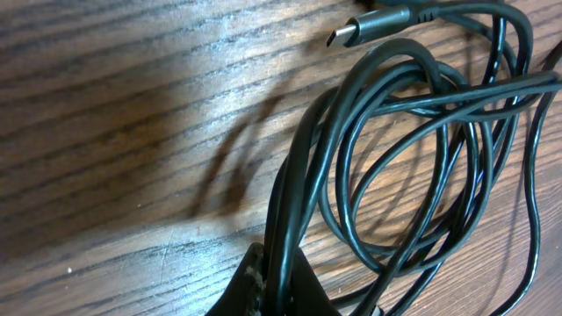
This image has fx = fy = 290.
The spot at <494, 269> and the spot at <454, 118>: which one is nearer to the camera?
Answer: Comparing the spot at <494, 269> and the spot at <454, 118>, the smaller distance from the camera belongs to the spot at <454, 118>.
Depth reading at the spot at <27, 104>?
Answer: The camera sees the spot at <27, 104> at a depth of 7.6 centimetres.
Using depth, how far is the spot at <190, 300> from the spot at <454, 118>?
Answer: The distance separating the spot at <190, 300> and the spot at <454, 118> is roughly 13.4 centimetres.
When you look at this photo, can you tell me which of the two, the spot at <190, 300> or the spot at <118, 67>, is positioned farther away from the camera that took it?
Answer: Comparing the spot at <118, 67> and the spot at <190, 300>, the more distant object is the spot at <190, 300>.
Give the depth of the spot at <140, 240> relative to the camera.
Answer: Seen from the camera, the spot at <140, 240> lies at a depth of 9.8 centimetres.
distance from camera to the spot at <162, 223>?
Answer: The spot at <162, 223> lies at roughly 9.9 centimetres from the camera.
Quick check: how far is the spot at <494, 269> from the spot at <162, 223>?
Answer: The direct distance between the spot at <494, 269> and the spot at <162, 223> works out to 23.7 centimetres.
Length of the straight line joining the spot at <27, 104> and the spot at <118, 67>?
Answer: Between the spot at <27, 104> and the spot at <118, 67>, the distance is 2.5 centimetres.
